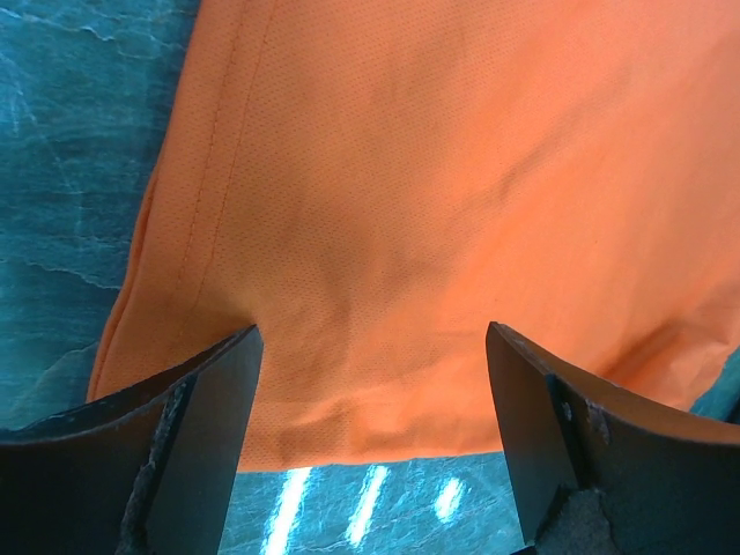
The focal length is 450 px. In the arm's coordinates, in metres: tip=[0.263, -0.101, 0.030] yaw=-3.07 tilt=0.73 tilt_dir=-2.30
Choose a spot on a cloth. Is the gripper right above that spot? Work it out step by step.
Cloth: pixel (389, 176)
Where the gripper would land: (339, 310)
Offset right in the picture ~ 0.020 m
Offset up in the picture ~ 0.047 m
Picture right, in the arm's axes = (cos(yaw), sin(yaw)) = (cos(-3.07), sin(-3.07)) = (-0.997, -0.072)
Picture up, in the arm's axes = (-sin(yaw), cos(yaw)) = (0.072, -0.997)
Move = offset right * picture right + offset up * picture up = 0.020 * (-0.997, -0.072) + 0.047 * (0.072, -0.997) = (-0.017, -0.048) m
Goal = tip + move = (0.263, -0.101) + (-0.017, -0.048) = (0.246, -0.149) m
Length of the move = sqrt((-0.017)**2 + (-0.048)**2) = 0.051 m
Lined up (within 0.02 m)? 0.051 >= 0.02, so no
